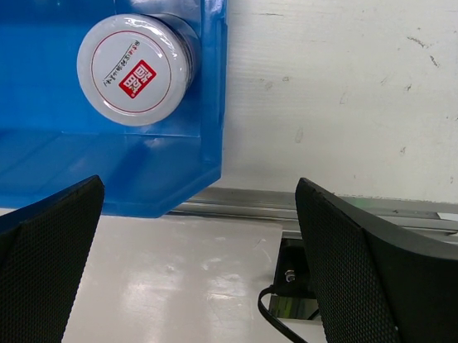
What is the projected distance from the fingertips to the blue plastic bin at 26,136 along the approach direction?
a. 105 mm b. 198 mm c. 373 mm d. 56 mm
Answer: a.
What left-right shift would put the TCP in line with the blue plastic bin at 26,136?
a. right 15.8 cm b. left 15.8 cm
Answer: b.
